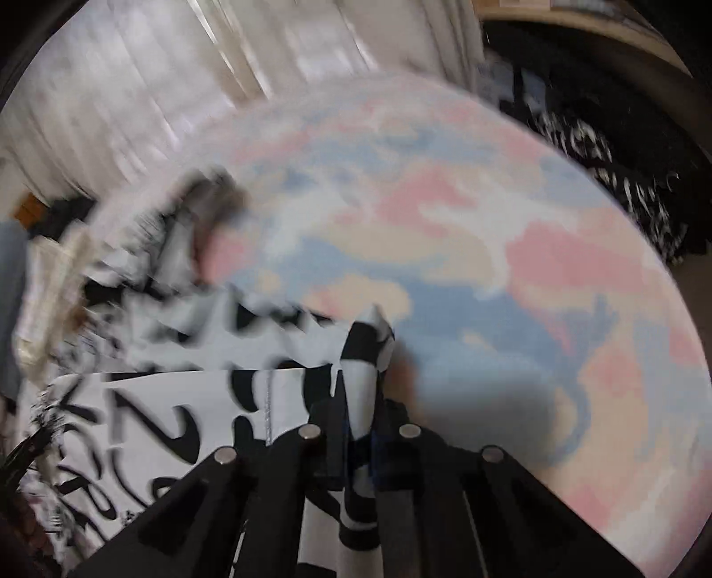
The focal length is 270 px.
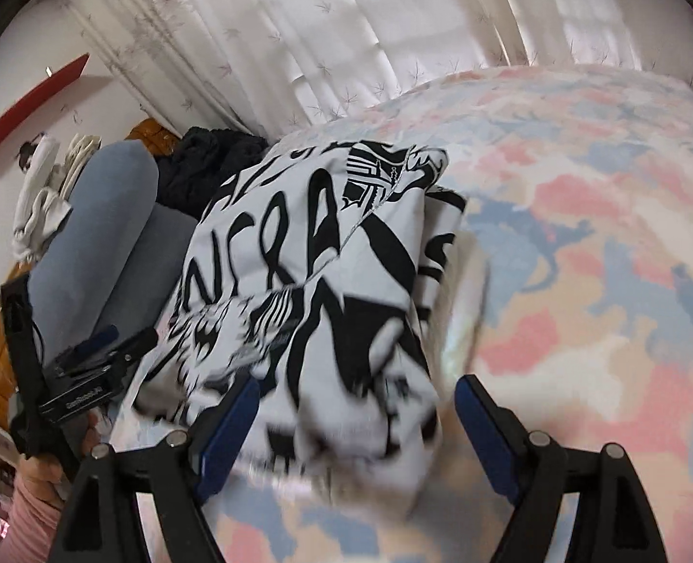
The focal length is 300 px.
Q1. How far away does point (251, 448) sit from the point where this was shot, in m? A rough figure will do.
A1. 0.15 m

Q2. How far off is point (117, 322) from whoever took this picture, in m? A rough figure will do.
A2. 0.56 m

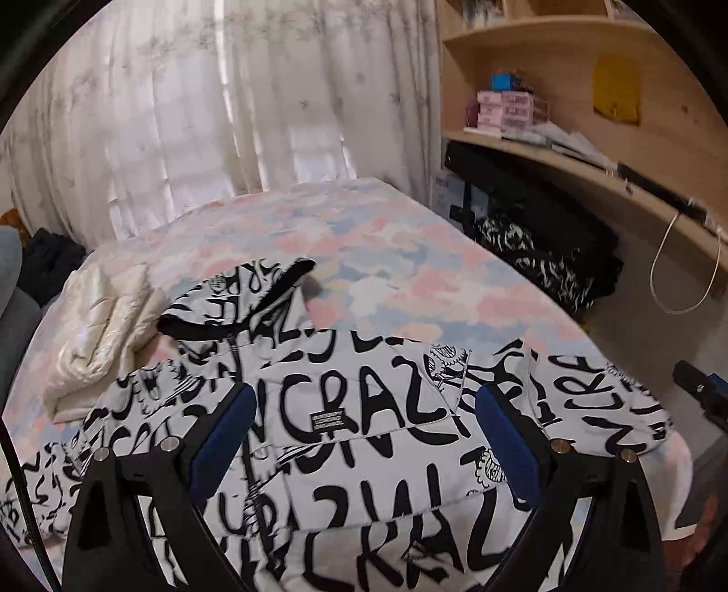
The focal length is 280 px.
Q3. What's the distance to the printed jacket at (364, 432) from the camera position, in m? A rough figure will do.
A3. 0.30 m

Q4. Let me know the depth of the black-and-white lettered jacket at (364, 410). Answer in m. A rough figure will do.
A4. 0.33 m

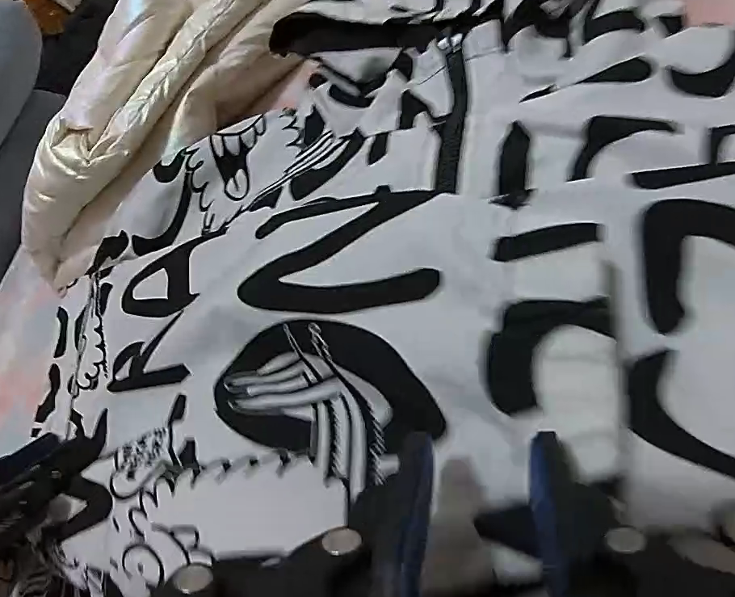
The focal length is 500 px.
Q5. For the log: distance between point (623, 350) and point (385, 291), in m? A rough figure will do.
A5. 0.08 m

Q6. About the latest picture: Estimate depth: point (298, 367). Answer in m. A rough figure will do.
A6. 0.17 m

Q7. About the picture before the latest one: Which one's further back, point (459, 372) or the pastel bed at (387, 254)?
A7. the pastel bed at (387, 254)

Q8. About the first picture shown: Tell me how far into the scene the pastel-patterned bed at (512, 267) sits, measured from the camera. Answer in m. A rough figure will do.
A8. 0.17 m

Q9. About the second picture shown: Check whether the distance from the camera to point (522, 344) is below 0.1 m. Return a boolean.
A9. false

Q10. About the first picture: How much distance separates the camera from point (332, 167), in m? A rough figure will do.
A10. 0.31 m

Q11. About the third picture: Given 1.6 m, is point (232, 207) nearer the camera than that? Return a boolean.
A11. true

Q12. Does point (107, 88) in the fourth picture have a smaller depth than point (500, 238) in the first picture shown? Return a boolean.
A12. false

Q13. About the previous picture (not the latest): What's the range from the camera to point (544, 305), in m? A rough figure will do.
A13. 0.44 m

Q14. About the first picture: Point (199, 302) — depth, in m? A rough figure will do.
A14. 0.22 m

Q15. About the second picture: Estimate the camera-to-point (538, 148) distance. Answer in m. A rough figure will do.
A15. 0.34 m

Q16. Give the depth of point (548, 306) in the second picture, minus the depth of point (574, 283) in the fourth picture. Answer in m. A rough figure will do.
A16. 0.09 m

